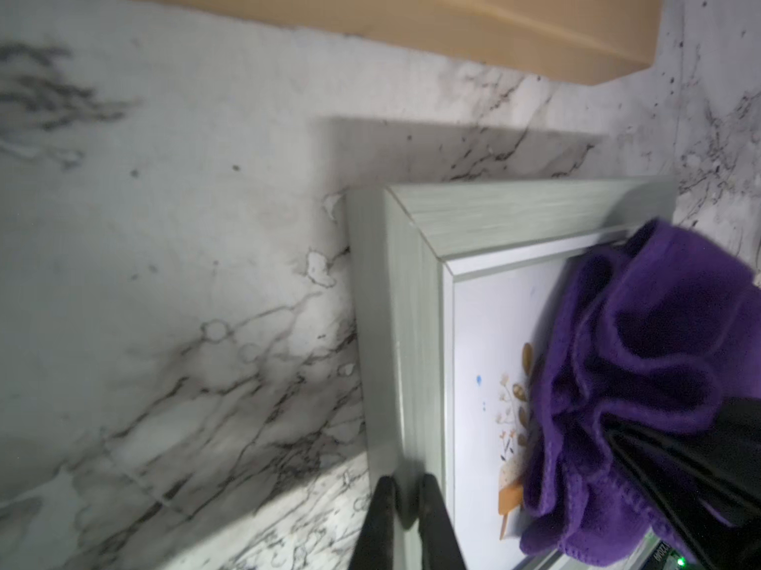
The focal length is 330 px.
the deep purple cloth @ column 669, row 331 position wrt fingertips (cm): 8.8 right / 3.1 up / 2.9 forward
